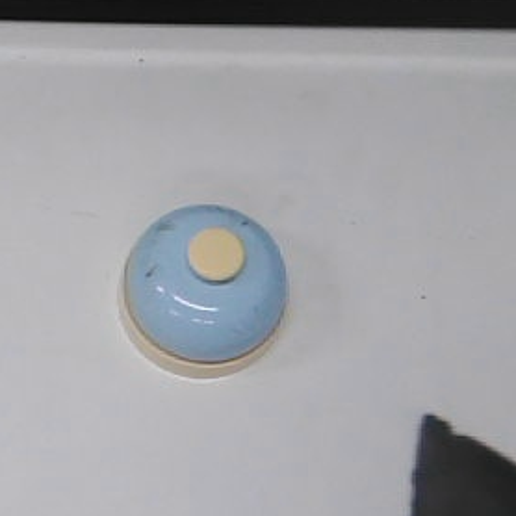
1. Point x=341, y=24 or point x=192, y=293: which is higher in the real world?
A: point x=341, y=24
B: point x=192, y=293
B
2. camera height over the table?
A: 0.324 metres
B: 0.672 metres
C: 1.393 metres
A
